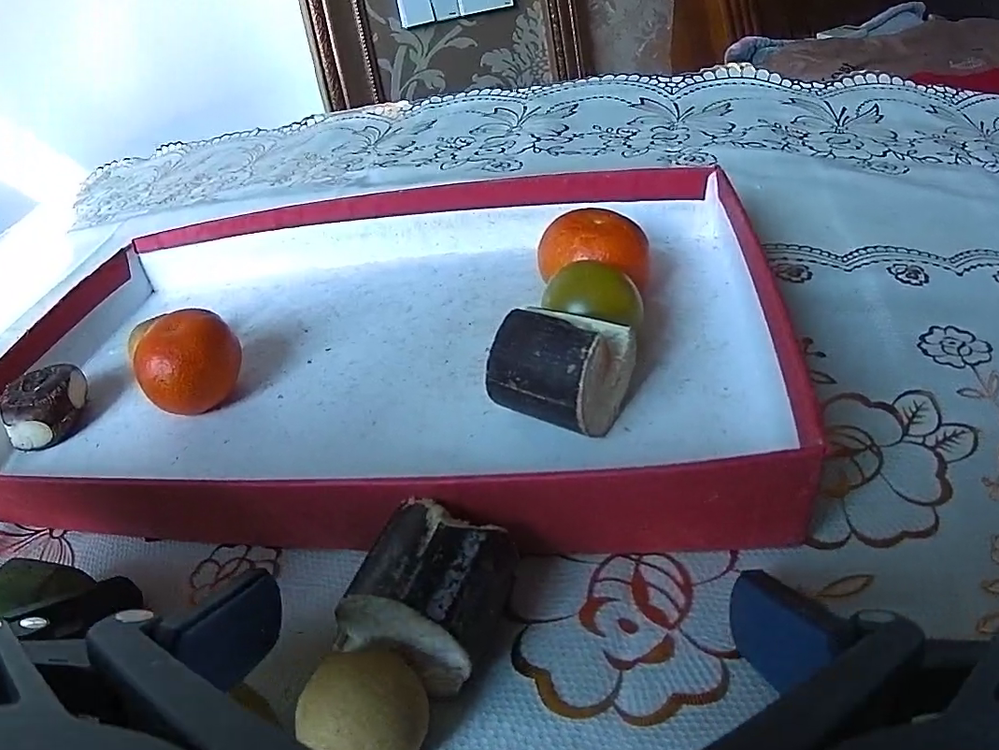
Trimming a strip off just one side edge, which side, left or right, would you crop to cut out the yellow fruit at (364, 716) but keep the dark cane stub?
Left
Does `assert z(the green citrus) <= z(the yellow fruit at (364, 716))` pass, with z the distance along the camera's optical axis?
No
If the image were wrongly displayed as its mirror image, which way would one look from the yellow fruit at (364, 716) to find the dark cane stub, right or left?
Left
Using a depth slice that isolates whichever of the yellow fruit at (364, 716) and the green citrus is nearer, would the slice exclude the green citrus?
Yes
